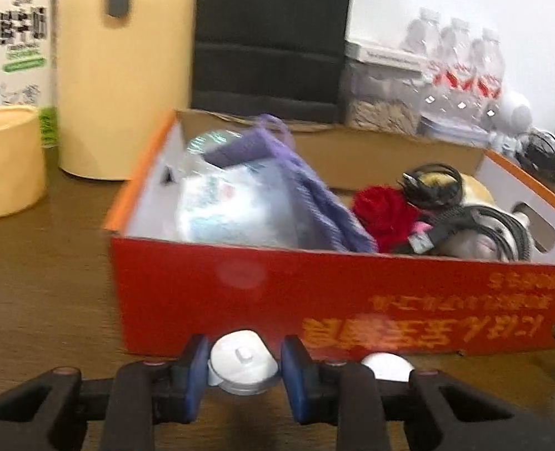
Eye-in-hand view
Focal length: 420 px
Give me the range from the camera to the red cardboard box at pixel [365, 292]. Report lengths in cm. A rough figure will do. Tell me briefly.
Approximately 18 cm.

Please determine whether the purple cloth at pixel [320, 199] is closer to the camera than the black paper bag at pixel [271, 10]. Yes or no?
yes

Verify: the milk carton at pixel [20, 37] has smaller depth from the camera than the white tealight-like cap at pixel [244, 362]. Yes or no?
no

